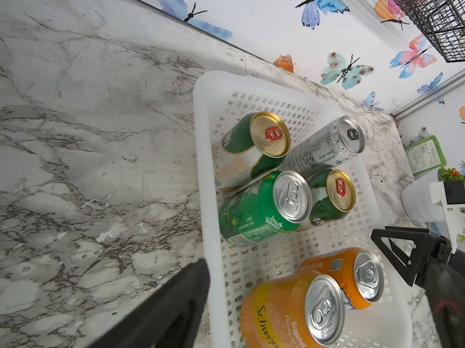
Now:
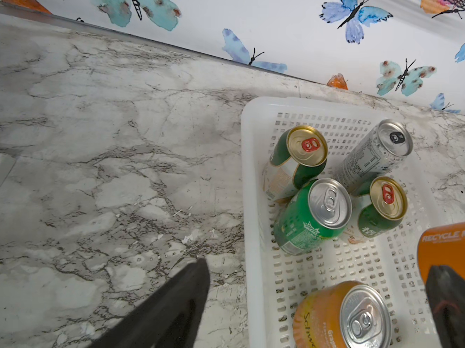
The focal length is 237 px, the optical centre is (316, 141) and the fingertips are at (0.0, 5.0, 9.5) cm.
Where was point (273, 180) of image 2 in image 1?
[224, 168]
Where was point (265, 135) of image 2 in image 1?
[215, 114]
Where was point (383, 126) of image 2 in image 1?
[342, 122]
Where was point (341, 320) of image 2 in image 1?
[306, 311]
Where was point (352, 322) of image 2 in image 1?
[315, 311]
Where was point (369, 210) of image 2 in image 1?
[324, 202]
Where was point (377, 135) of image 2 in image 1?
[337, 131]
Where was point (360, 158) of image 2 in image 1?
[315, 150]
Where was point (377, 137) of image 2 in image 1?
[337, 133]
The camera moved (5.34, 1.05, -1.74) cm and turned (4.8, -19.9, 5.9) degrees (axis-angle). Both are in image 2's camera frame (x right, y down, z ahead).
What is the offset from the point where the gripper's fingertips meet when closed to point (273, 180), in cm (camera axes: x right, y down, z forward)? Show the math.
Match in image 1: (224, 168)
Lens distortion: small
Without the rotation = (224, 168) rotated by (-4.8, 19.9, -5.9) degrees = (314, 191)
Disparity in x = 314 - 273 = 41 px
Pixels from centre = 314 - 316 = -2 px
Depth = (focal length × move right - pixels from centre × move ahead) / disparity = (237 × 5.34 - (-2) × (-1.74)) / 41 = (1265.58 - 3.48) / 41 = 1262.1 / 41 = 30.8 cm
Right of the camera ≈ -5.7 cm
Down from the camera ≈ 4.8 cm
From the fingertips = (right, down, depth) - fingertips = (-5.7, 4.8, 30.8) - (0.0, 5.0, 9.5) = (-5.7, -0.2, 21.3) cm
Between the fingers? no
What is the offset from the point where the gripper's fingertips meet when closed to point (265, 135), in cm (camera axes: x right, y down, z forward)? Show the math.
Match in image 1: (215, 114)
Lens distortion: small
Without the rotation = (215, 114) rotated by (-4.8, 19.9, -5.9) degrees = (302, 141)
Disparity in x = 302 - 265 = 37 px
Pixels from centre = 302 - 316 = -14 px
Depth = (focal length × move right - pixels from centre × move ahead) / disparity = (237 × 5.34 - (-14) × (-1.74)) / 37 = (1265.58 - 24.36) / 37 = 1241.22 / 37 = 33.5 cm
Right of the camera = (x - centre x) × depth / focal length = (265 - 316) × 33.5 / 237 = -7.2 cm
Down from the camera = (y - centre y) × depth / focal length = (135 - 141) × 33.5 / 237 = -0.8 cm
From the fingertips = (right, down, depth) - fingertips = (-7.2, -0.8, 33.5) - (0.0, 5.0, 9.5) = (-7.2, -5.8, 24.0) cm
Between the fingers? no
